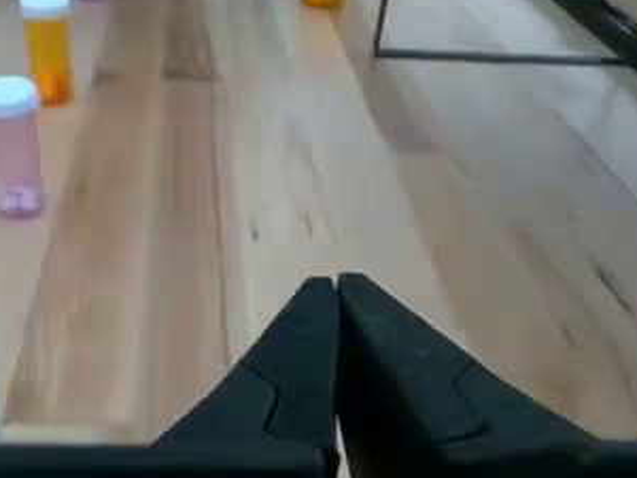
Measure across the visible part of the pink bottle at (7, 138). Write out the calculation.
True size ~ 6.5 cm
Opposite edges: (5, 76), (11, 216)
Size in pixels = sqrt((11 - 5)**2 + (216 - 76)**2) = 140 px
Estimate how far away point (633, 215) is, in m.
0.36
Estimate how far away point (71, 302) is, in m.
0.28
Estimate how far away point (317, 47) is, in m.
0.51
